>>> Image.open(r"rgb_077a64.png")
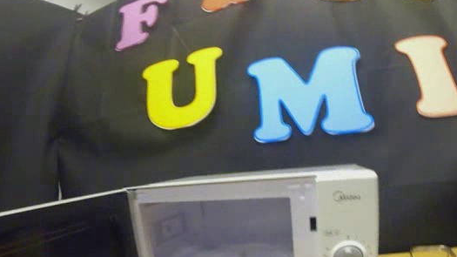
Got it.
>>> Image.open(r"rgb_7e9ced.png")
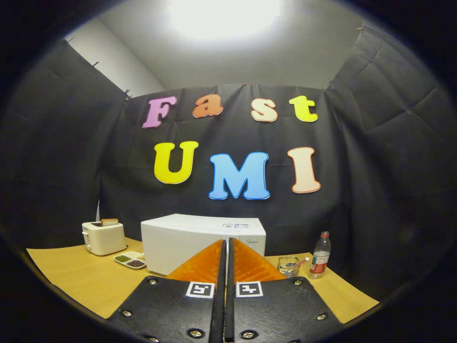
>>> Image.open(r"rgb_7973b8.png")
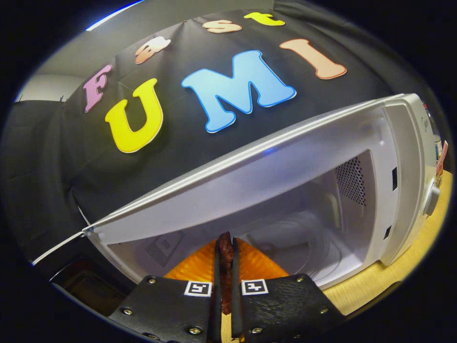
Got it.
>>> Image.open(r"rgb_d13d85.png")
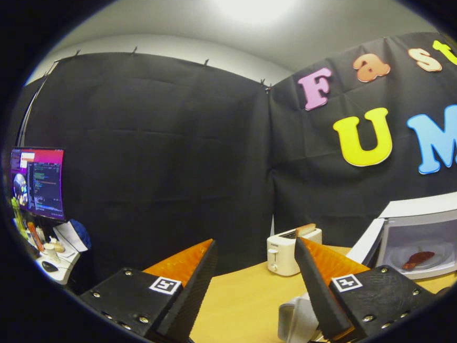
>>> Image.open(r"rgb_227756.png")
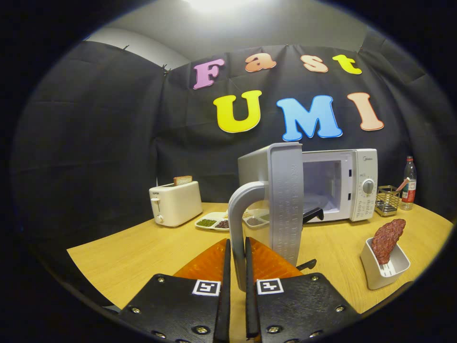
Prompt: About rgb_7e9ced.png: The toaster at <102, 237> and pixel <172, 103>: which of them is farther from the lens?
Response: Pixel <172, 103>.

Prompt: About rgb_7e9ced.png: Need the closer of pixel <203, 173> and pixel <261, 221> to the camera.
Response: Pixel <261, 221>.

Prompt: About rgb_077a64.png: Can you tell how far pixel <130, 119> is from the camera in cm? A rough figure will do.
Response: About 100 centimetres.

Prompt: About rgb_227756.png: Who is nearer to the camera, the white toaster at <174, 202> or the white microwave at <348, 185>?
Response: The white microwave.

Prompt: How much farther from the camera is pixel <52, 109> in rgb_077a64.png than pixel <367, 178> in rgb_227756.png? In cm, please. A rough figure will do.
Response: 79 centimetres.

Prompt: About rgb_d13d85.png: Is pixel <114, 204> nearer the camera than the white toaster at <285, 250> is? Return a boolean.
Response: False

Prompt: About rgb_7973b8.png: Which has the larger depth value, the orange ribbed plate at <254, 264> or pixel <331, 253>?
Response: Pixel <331, 253>.

